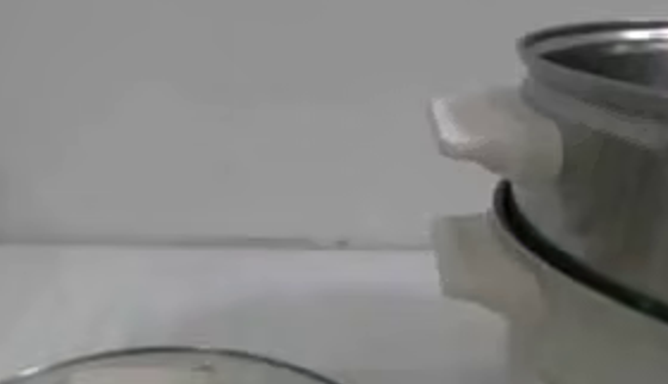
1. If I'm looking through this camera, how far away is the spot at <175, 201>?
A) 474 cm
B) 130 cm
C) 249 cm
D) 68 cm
D)
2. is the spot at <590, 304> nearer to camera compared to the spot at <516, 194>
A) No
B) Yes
B)
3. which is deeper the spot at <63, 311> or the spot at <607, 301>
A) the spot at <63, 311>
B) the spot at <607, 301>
A)
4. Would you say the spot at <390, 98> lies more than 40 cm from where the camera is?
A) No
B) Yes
B)
